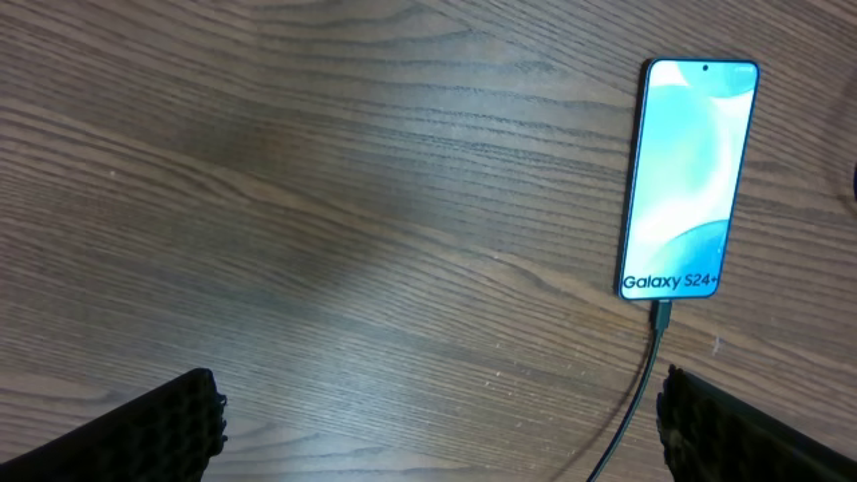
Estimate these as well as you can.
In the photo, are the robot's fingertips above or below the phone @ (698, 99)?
below
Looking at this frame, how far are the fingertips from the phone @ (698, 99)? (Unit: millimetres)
272
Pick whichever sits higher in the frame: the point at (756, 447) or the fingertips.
the fingertips
